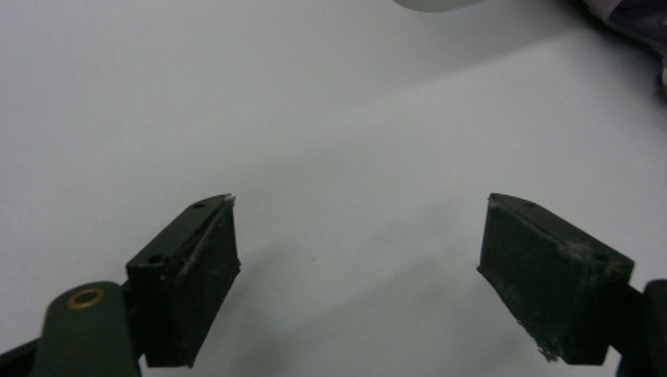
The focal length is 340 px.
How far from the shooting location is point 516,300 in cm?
8.3

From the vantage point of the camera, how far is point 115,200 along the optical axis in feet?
0.412

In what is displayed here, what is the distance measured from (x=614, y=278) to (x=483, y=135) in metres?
0.101

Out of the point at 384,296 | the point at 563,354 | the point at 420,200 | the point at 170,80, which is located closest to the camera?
the point at 563,354

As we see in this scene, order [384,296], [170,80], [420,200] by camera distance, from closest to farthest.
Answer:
[384,296] → [420,200] → [170,80]

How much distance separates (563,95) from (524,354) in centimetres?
13.3

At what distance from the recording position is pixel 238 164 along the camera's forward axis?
0.451 feet

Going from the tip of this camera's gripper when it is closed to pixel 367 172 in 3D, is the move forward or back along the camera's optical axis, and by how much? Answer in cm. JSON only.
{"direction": "forward", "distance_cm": 2.6}

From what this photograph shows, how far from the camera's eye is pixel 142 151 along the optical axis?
13.8cm

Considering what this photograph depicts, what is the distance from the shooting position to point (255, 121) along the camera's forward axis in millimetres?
150

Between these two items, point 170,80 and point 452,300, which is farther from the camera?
point 170,80

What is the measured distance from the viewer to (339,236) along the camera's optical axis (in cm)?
12.3

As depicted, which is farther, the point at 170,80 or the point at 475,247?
the point at 170,80

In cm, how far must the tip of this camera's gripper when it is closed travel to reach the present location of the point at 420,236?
2.7

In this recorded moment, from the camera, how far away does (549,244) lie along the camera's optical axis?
0.071 metres

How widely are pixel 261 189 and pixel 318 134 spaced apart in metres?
0.036

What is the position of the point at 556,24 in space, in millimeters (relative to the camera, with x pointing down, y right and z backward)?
(-101, 136, -206)

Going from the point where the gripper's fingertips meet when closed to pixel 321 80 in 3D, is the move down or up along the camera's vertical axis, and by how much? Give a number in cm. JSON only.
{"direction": "up", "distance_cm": 6.0}

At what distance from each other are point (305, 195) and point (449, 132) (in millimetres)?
72

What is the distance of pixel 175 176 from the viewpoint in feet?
0.435

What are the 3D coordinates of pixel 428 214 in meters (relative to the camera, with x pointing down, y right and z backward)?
(0.010, 0.036, -0.130)

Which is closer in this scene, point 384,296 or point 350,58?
point 384,296

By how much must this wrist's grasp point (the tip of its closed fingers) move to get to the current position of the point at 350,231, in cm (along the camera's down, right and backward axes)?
(0.8, -0.4, -1.1)

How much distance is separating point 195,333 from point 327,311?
4.9 cm

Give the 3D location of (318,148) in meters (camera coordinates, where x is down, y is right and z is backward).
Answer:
(-0.017, -0.006, -0.144)

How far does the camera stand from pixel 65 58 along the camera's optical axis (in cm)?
16.4
